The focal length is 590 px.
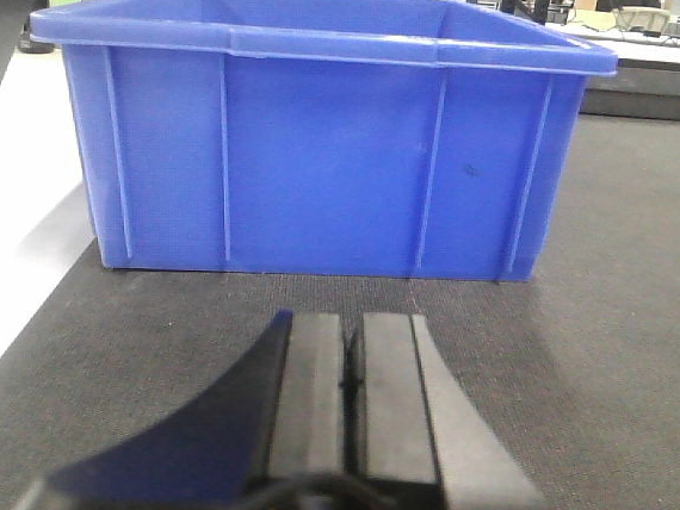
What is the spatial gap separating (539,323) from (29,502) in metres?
0.373

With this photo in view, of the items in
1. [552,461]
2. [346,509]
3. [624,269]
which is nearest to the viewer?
[346,509]

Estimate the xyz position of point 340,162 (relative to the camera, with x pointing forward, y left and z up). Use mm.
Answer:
(383, -1, 61)

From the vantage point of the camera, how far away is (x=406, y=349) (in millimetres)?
100

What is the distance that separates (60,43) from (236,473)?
329 millimetres

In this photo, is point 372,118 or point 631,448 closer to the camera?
point 631,448

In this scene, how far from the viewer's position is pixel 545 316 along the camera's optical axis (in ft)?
1.322

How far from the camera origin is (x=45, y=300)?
37.2 cm

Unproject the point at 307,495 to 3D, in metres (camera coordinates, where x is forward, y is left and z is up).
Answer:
(0.067, 0.004, -0.026)

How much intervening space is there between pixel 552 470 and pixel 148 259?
0.281m

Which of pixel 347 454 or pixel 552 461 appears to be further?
pixel 552 461

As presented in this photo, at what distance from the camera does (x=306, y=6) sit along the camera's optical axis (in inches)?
29.46

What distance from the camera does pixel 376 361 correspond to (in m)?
0.096

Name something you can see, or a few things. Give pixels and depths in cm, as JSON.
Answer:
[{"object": "belt", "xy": [637, 327], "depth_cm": 40.1}]

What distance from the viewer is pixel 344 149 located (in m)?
0.378

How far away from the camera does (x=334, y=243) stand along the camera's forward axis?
0.414 metres

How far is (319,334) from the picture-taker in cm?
10.8

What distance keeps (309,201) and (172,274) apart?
4.29 inches
